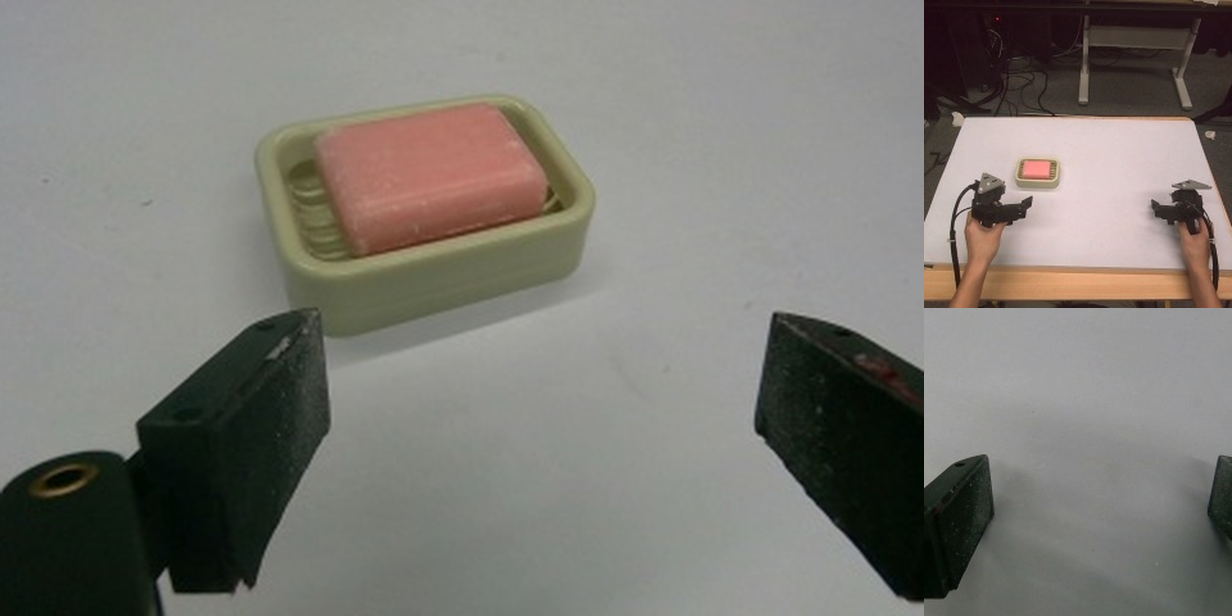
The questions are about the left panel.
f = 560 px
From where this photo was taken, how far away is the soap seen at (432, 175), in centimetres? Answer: Close to 19.7cm.
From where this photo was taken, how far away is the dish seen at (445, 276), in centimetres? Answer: Close to 20.3cm.
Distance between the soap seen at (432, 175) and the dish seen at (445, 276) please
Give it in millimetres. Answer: Around 36mm, point to point.
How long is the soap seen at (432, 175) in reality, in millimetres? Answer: It's about 74mm long.
